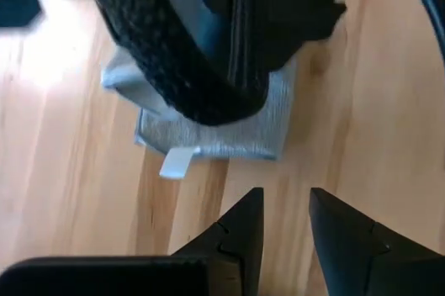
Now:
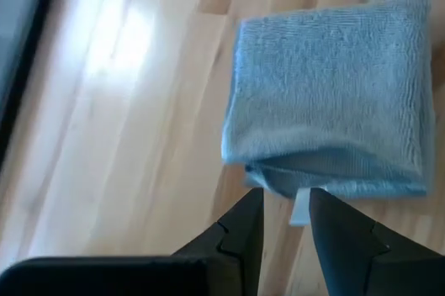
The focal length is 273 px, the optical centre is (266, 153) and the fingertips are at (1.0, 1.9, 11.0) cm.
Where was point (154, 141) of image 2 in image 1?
[73, 144]
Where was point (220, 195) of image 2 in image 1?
[143, 190]
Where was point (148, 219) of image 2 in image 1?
[75, 220]
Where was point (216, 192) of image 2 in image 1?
[139, 188]
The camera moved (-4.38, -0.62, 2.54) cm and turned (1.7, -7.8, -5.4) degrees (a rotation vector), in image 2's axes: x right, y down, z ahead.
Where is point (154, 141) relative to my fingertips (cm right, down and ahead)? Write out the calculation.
Match in image 1: (73, 144)
Lens distortion: small
Without the rotation = (73, 144) rotated by (-1.7, 7.8, 5.4) degrees = (125, 137)
Parallax in x = 125 - 154 = -29 px
Pixels from centre = 125 - 266 = -141 px
Depth = (focal length · move right - pixels from centre · move ahead) / parallax = (273 · (-4.38) - (-141) · 2.54) / (-29) = (-1195.74 - (-358.14)) / (-29) = -837.6 / (-29) = 28.9 cm
Right of the camera = (x - centre x) · depth / focal length = (154 - 266) · 28.9 / 273 = -11.9 cm
Down from the camera = (y - centre y) · depth / focal length = (141 - 153) · 28.9 / 273 = -1.3 cm
From the fingertips = (right, down, depth) - fingertips = (-11.9, -1.3, 28.9) - (1.0, 1.9, 11.0) = (-12.9, -3.2, 17.9) cm
If I closed now, would that point be between the fingertips? no
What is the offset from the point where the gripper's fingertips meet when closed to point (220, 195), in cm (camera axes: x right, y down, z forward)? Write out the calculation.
Match in image 1: (143, 190)
Lens distortion: small
Without the rotation = (143, 190) rotated by (-1.7, 7.8, 5.4) degrees = (182, 187)
Parallax in x = 182 - 220 = -38 px
Pixels from centre = 182 - 266 = -84 px
Depth = (focal length · move right - pixels from centre · move ahead) / parallax = (273 · (-4.38) - (-84) · 2.54) / (-38) = (-1195.74 - (-213.36)) / (-38) = -982.38 / (-38) = 25.9 cm
Right of the camera = (x - centre x) · depth / focal length = (220 - 266) · 25.9 / 273 = -4.4 cm
Down from the camera = (y - centre y) · depth / focal length = (195 - 153) · 25.9 / 273 = 4.0 cm
From the fingertips = (right, down, depth) - fingertips = (-4.4, 4.0, 25.9) - (1.0, 1.9, 11.0) = (-5.4, 2.1, 14.9) cm
If I closed now, would that point be between the fingertips? no
